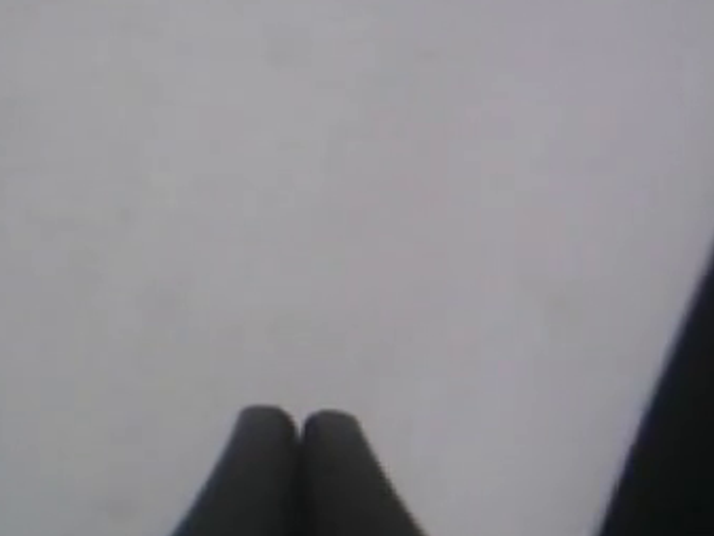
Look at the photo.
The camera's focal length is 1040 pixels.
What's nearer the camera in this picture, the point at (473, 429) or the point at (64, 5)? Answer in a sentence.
Of the point at (473, 429) and the point at (64, 5), the lower depth value goes to the point at (64, 5).

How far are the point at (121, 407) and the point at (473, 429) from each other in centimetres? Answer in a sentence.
The point at (473, 429) lies at a distance from the point at (121, 407) of about 10.5 centimeters.

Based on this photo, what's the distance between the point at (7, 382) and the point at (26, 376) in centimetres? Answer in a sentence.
The distance separating the point at (7, 382) and the point at (26, 376) is roughly 0.5 centimeters.

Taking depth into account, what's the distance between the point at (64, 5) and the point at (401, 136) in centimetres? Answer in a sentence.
The Euclidean distance from the point at (64, 5) to the point at (401, 136) measures 9.1 centimeters.

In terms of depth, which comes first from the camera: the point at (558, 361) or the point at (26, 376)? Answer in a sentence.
Comparing how far the point at (558, 361) and the point at (26, 376) are from the camera, the nearer is the point at (26, 376).

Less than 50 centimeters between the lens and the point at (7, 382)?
yes

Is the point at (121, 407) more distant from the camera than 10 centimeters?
yes

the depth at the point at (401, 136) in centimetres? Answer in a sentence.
The point at (401, 136) has a depth from the camera of 27.5 centimeters.

